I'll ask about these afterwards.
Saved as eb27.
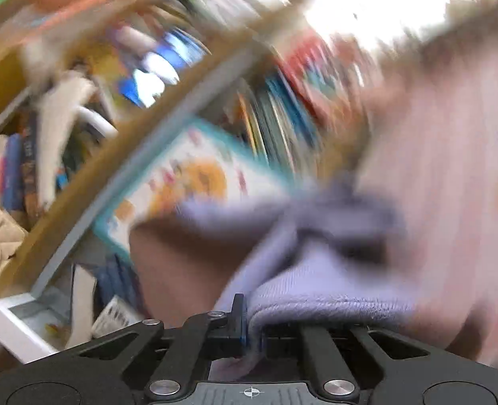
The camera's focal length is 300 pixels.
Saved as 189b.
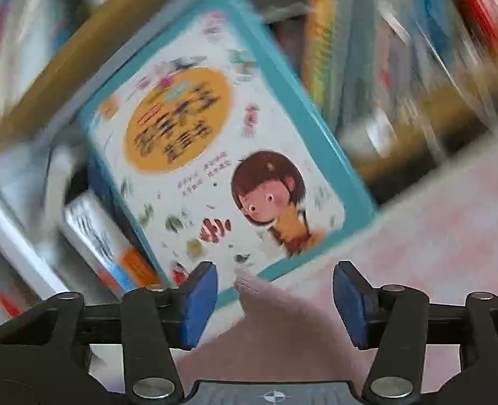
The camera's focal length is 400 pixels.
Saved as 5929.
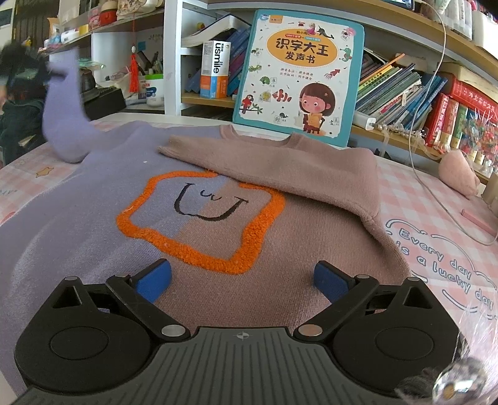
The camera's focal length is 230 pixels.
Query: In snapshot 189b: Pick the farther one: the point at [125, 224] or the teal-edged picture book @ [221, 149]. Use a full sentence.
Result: From the camera's viewpoint, the farther of the point at [125, 224] and the teal-edged picture book @ [221, 149] is the point at [125, 224].
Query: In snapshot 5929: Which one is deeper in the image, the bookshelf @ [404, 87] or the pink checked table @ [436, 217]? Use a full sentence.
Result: In terms of distance to the camera, between the pink checked table @ [436, 217] and the bookshelf @ [404, 87] the larger belongs to the bookshelf.
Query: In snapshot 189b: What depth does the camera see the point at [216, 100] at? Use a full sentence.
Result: The point at [216, 100] appears at a camera distance of 39.9 cm.
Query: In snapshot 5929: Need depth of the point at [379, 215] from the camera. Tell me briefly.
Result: The point at [379, 215] sits 21.5 cm from the camera.
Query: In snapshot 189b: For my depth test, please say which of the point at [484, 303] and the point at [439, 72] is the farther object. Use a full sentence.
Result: Comparing how far the point at [484, 303] and the point at [439, 72] are from the camera, the farther is the point at [439, 72].
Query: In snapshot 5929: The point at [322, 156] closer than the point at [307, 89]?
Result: Yes
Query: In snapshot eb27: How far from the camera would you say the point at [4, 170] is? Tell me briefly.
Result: The point at [4, 170] is at a depth of 36.7 cm.
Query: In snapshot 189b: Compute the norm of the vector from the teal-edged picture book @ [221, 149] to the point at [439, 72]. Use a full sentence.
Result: The distance from the teal-edged picture book @ [221, 149] to the point at [439, 72] is 24.3 cm.
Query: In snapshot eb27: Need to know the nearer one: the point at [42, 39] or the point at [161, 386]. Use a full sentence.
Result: Comparing the point at [42, 39] and the point at [161, 386], the smaller distance from the camera belongs to the point at [161, 386].
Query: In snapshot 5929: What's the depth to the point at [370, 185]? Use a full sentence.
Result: The distance from the camera to the point at [370, 185] is 22.9 cm.
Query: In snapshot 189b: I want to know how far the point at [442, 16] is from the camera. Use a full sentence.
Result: The camera is separated from the point at [442, 16] by 36.7 cm.
